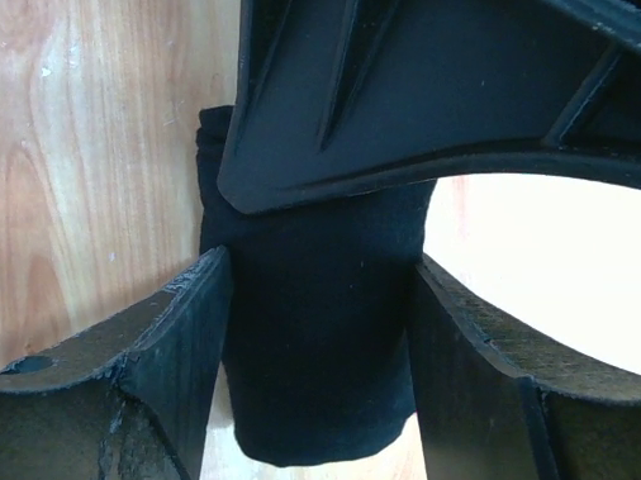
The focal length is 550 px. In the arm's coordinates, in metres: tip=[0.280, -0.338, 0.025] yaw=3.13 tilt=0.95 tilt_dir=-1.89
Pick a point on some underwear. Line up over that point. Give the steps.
Underwear: pixel (317, 332)
Where the gripper would land: (313, 262)
Offset right in the picture ≈ -0.004 m
Offset up in the picture ≈ -0.016 m
Picture right, in the arm's axes = (cos(yaw), sin(yaw)) = (cos(3.13), sin(3.13)) = (-1.000, 0.012)
Picture up, in the arm's axes = (-sin(yaw), cos(yaw)) = (-0.012, -1.000)
Move = offset right × picture right + offset up × picture up = -0.004 × (-1.000, 0.012) + (-0.016) × (-0.012, -1.000) = (0.004, 0.016) m
Target = tip + move = (0.280, -0.338) + (0.004, 0.016) = (0.284, -0.322) m
Length of the move = √(0.004² + 0.016²) = 0.016 m
Already lined up (within 0.02 m)? 0.016 < 0.02, so yes
